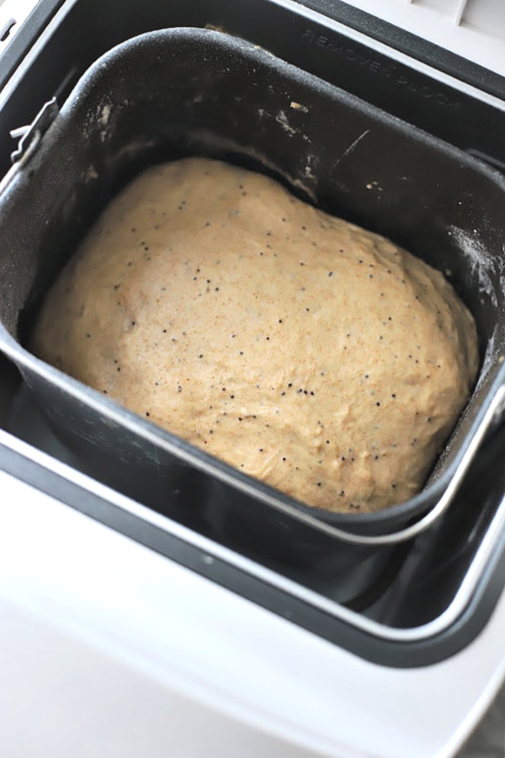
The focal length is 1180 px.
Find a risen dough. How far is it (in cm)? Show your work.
Pixel: (265, 333)
Edge pixels: (80, 249), (454, 421)
Size in the image = sqrt((454 - 80)**2 + (421 - 249)**2) = 412 px
True size ~ 16.5 cm
Distance = focal length * true size / size in the image = 1180 * 16.5 / 412 = 47.3 cm
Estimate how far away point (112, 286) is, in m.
0.478
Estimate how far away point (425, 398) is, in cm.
46.5
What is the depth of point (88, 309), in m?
0.475
